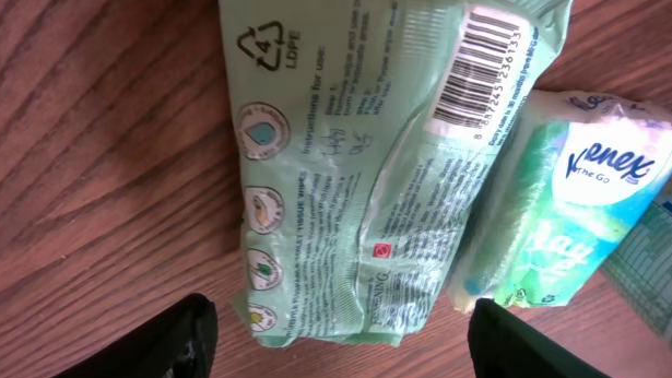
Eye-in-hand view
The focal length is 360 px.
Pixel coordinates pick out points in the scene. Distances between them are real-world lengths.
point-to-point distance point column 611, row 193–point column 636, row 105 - 2.9 cm
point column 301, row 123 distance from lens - 7.9 cm
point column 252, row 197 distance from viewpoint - 8.8 cm
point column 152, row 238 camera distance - 12.9 cm
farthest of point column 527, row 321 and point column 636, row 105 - Point column 527, row 321
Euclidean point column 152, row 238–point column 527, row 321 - 18.2 cm
